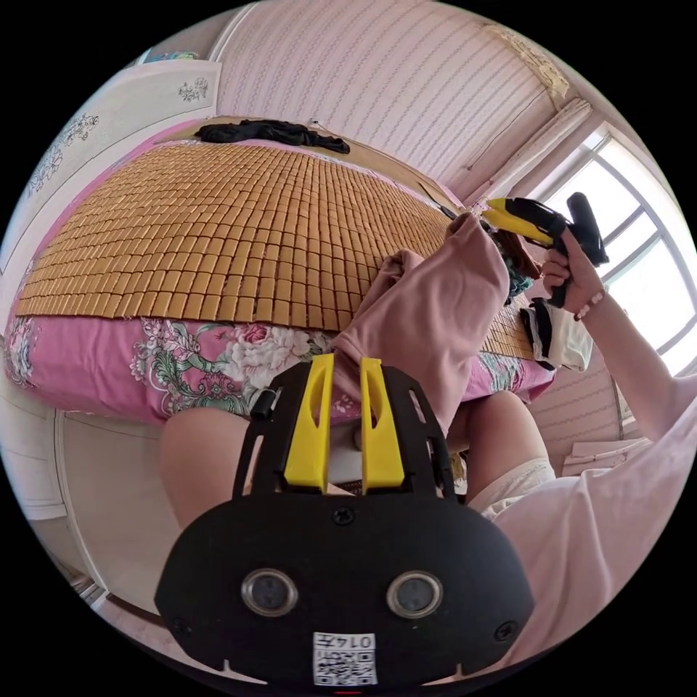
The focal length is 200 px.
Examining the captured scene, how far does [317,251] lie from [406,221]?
421 millimetres

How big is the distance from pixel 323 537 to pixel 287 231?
390mm

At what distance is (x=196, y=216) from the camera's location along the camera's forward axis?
9.55 inches

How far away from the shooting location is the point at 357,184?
0.554 m

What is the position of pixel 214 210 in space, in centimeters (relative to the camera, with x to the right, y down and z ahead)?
(-25.2, -26.4, 26.5)

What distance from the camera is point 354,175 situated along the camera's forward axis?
0.592 metres

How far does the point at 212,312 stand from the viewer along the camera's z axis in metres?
0.208

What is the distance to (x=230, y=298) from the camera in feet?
0.734

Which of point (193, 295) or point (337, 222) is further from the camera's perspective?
point (337, 222)

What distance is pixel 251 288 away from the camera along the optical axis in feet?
0.792

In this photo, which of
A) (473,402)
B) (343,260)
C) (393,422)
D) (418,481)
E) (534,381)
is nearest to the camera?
(418,481)

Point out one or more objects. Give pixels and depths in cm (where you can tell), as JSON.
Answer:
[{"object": "pink long sleeve", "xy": [436, 312]}, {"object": "bed", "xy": [218, 240], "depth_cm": 24.5}]

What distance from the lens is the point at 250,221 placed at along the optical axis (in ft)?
0.938

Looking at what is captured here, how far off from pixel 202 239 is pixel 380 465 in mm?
364

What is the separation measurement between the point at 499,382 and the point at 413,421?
503mm

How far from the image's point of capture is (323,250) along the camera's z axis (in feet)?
1.074

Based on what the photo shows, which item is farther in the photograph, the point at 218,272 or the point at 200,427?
the point at 218,272

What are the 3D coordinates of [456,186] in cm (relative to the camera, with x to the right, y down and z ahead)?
(103.6, -167.5, 145.6)
